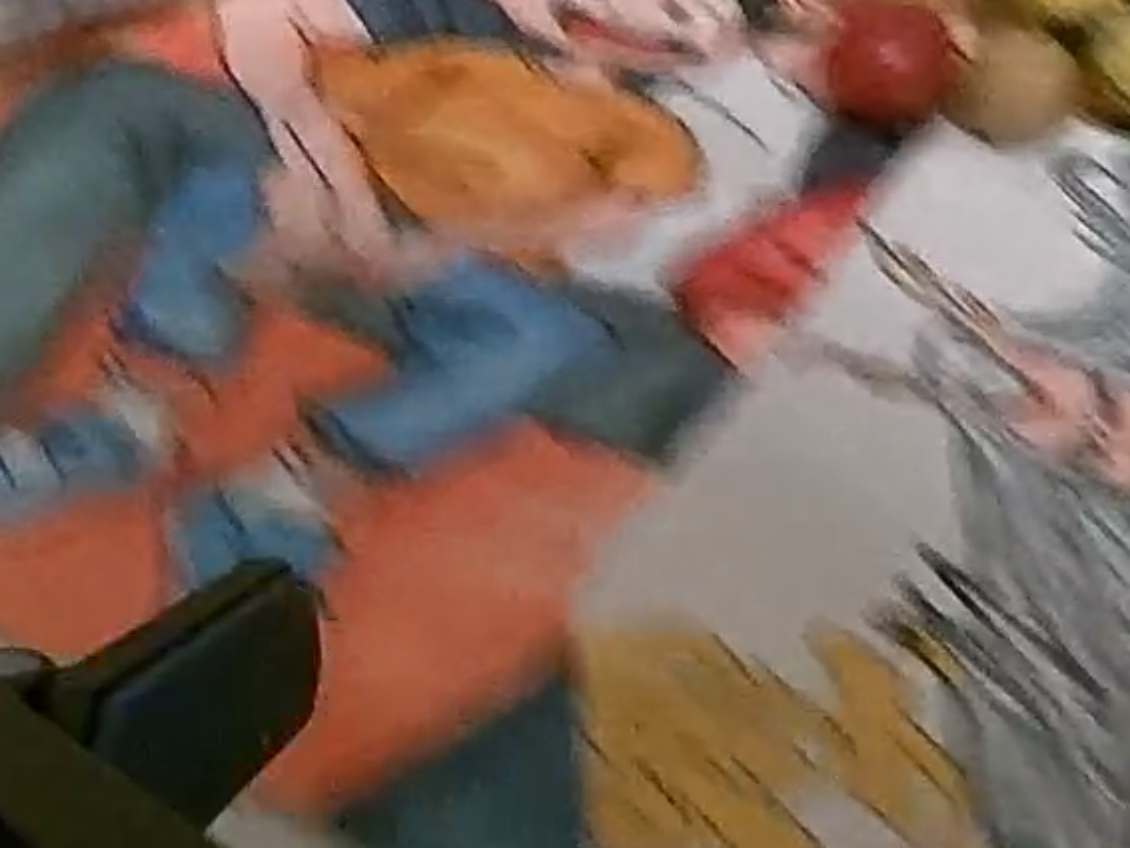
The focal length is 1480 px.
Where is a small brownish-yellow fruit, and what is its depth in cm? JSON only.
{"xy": [1025, 80], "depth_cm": 32.2}
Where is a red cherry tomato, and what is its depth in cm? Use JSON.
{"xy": [891, 70], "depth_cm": 32.1}
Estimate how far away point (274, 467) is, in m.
0.205
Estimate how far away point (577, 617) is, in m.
0.190
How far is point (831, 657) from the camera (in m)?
0.192
